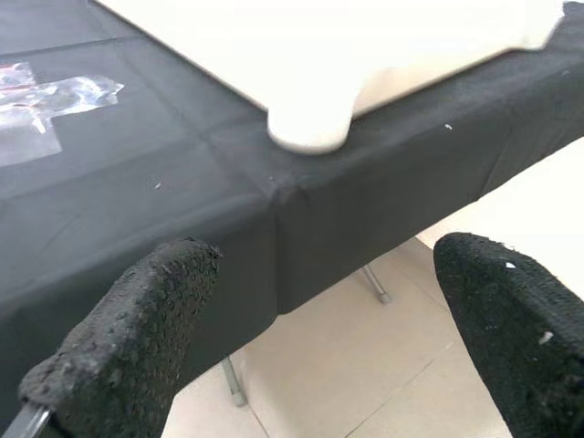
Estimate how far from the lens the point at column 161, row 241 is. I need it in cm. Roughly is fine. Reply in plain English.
The distance from the camera to the point at column 161, row 241 comes out to 18 cm.
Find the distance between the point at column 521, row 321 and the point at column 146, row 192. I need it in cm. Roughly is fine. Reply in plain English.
Between the point at column 521, row 321 and the point at column 146, row 192, the distance is 18 cm.
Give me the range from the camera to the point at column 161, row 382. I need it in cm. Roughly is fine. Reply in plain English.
In camera coordinates, the point at column 161, row 382 has a depth of 7 cm.
